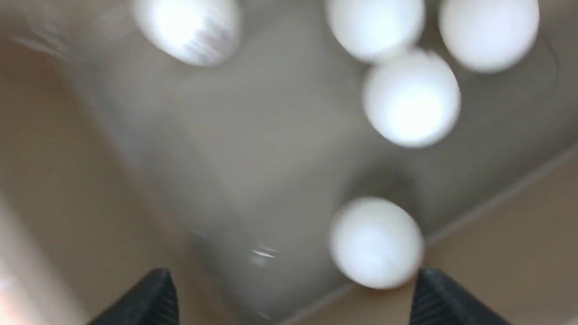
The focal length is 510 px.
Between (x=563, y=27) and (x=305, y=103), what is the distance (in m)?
0.13

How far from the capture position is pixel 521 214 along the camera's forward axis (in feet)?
0.78

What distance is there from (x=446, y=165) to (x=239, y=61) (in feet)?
0.37

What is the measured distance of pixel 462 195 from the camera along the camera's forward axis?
9.93 inches

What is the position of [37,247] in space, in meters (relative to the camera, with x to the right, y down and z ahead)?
(-0.080, 0.027, 0.162)

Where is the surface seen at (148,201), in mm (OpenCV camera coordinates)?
(-68, 19, 245)

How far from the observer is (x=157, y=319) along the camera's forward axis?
9.9 centimetres

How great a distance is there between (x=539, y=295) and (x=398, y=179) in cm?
8.4

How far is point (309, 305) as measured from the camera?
254 millimetres

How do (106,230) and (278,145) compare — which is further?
(278,145)

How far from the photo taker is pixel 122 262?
0.656 feet

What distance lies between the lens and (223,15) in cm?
20.6

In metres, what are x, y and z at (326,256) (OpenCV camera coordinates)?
(0.019, 0.047, 0.252)

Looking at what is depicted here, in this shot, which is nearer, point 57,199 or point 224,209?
point 57,199

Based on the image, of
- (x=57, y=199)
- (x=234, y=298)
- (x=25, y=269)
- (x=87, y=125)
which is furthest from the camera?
(x=234, y=298)

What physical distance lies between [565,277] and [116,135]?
0.20 m

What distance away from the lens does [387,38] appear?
0.22m

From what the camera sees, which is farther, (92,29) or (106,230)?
(92,29)

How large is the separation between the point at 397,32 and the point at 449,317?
0.481ft

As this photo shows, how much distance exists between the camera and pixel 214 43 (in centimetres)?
21.6

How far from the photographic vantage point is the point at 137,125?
244mm

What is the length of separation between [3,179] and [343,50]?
154 millimetres

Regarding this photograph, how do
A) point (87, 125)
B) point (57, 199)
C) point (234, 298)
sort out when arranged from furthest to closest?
1. point (234, 298)
2. point (87, 125)
3. point (57, 199)
